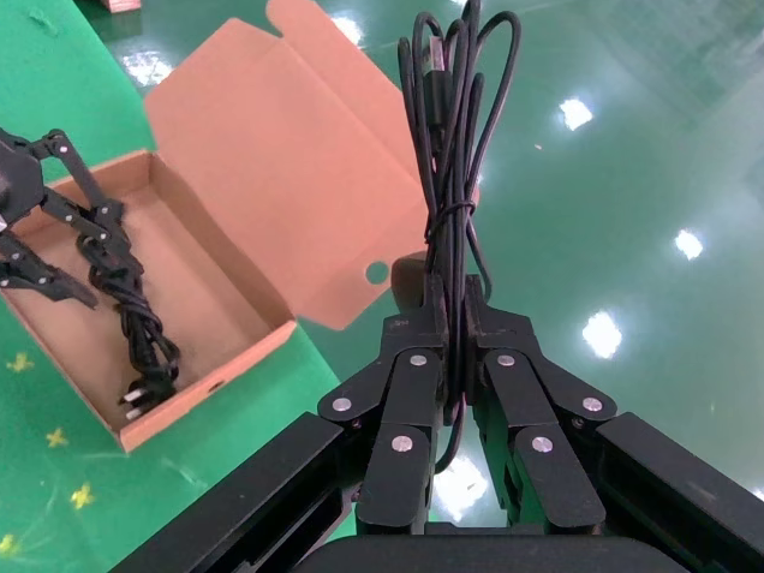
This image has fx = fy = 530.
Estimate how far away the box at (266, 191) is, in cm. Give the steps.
Physical size ≈ 40.6 cm
Edges: (65, 376), (388, 80)
Apparent size = √((388 − 65)² + (376 − 80)²) = 438 px
Depth = focal length × physical size ÷ apparent size = 530 × 40.6 ÷ 438 = 49.1 cm
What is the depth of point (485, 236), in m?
0.797
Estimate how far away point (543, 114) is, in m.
1.042
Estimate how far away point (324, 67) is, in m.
0.525
